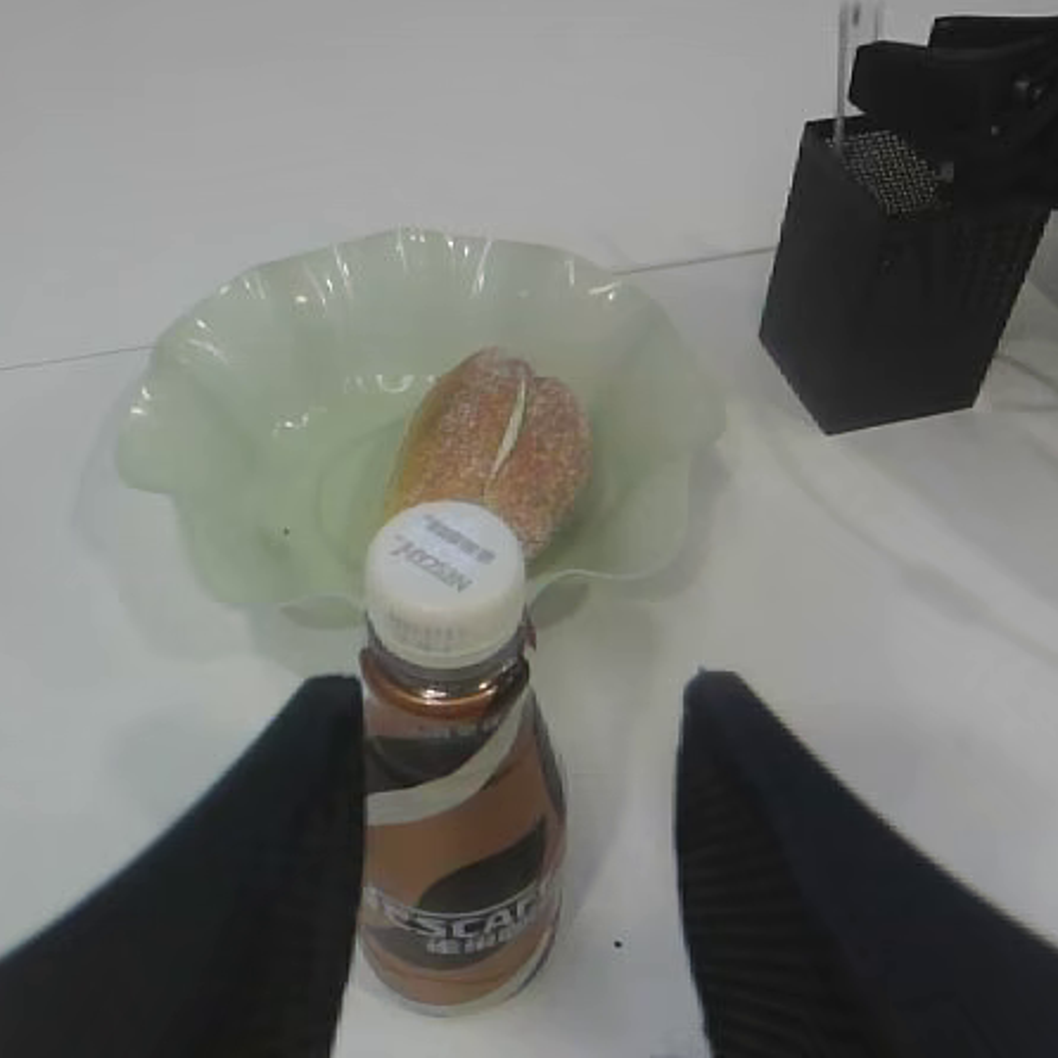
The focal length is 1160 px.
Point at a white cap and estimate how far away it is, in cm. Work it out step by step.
Pixel: (442, 561)
Edge pixels: (445, 504), (445, 667)
Size in the image = 667 − 504 = 163 px
Physical size ≈ 3.3 cm
Distance from the camera = focal length × physical size ÷ size in the image = 1160 × 3.3 ÷ 163 = 23.5 cm
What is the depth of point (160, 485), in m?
0.40
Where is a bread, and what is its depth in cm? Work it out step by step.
Pixel: (501, 440)
Edge pixels: (410, 422), (587, 476)
Size in the image = √((587 − 410)² + (476 − 422)²) = 185 px
Physical size ≈ 6.7 cm
Distance from the camera = focal length × physical size ÷ size in the image = 1160 × 6.7 ÷ 185 = 42.0 cm
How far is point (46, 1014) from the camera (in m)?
0.06
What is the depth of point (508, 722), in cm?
24.9
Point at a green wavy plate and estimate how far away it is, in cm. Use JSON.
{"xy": [278, 394], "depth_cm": 48.2}
